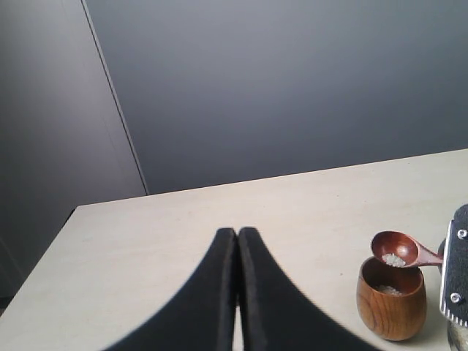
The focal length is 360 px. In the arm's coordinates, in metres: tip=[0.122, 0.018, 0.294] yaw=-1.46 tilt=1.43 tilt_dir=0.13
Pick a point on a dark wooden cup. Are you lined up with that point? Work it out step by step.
Dark wooden cup: pixel (391, 301)
Spot straight below the gripper: below the picture
Error right in the picture ≈ 0.133 m
Error up in the picture ≈ 0.172 m
Picture right, in the arm's axes = (cos(yaw), sin(yaw)) = (cos(-1.46), sin(-1.46)) = (0.111, -0.994)
Picture up, in the arm's axes = (-sin(yaw), cos(yaw)) = (0.994, 0.111)
Move = error right · picture right + error up · picture up = 0.133 · (0.111, -0.994) + 0.172 · (0.994, 0.111) = (0.186, -0.113) m
Goal = tip + move = (0.122, 0.018) + (0.186, -0.113) = (0.308, -0.095) m
Distance to move = √(0.186² + (-0.113)²) = 0.218 m
Lined up (within 0.02 m)? 0.218 ≥ 0.02, so no
